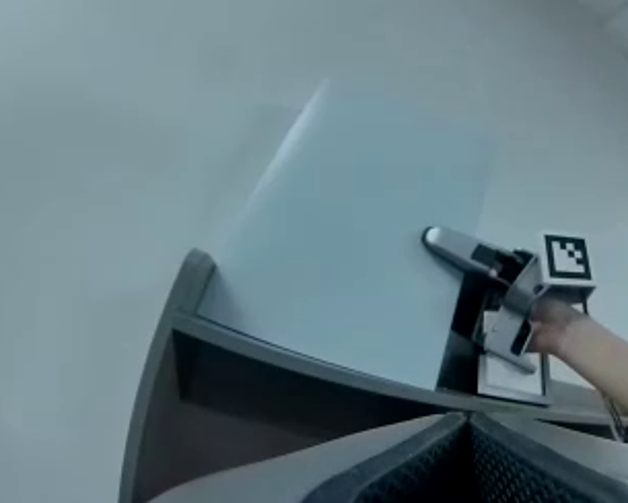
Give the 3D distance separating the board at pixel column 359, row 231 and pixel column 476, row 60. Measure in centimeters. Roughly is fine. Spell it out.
Fifty-six centimetres
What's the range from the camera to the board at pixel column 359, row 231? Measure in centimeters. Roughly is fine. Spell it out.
Thirty-three centimetres
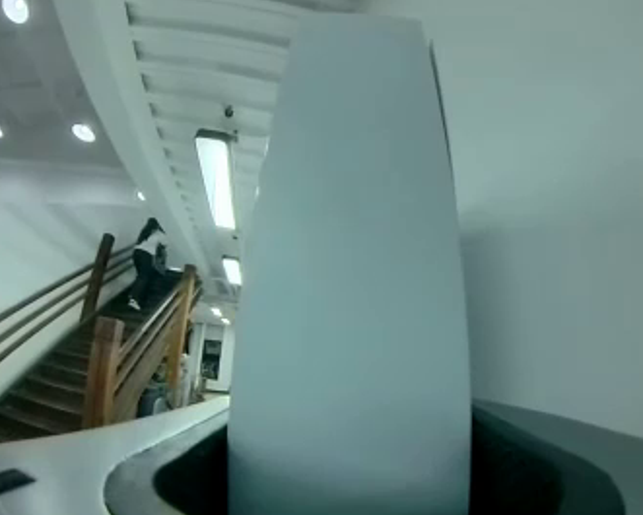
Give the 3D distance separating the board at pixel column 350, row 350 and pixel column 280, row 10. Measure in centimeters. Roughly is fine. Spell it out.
One hundred fifty-nine centimetres
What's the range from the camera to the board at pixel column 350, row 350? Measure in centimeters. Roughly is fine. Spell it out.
Eight centimetres
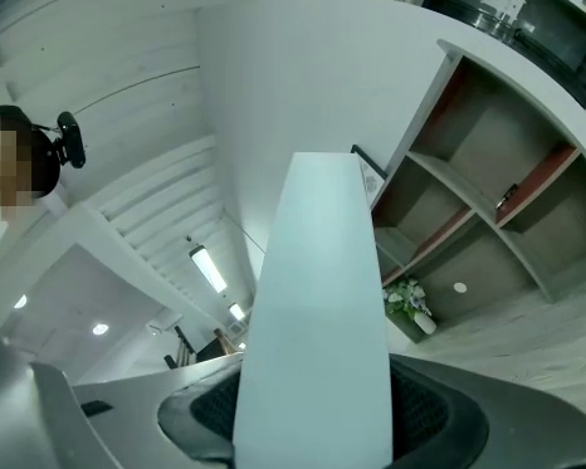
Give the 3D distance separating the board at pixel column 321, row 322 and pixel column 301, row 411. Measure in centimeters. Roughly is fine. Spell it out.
Four centimetres
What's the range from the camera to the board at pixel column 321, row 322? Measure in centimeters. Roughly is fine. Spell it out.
Nine centimetres
